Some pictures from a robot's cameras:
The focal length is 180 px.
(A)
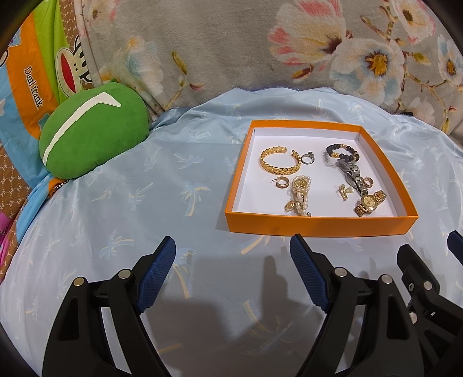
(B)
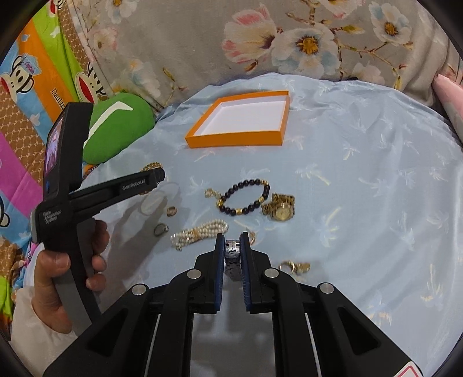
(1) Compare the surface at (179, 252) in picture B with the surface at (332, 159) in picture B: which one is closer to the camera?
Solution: the surface at (179, 252) in picture B
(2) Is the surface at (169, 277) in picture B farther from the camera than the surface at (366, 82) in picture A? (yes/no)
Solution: no
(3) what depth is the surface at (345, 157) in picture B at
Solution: 24.2 cm
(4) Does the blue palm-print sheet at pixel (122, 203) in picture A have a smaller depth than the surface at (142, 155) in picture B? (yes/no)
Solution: yes
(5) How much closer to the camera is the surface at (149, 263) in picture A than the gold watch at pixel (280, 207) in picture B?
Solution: 11.4 cm
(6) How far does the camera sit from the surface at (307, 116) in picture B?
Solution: 35.6 cm
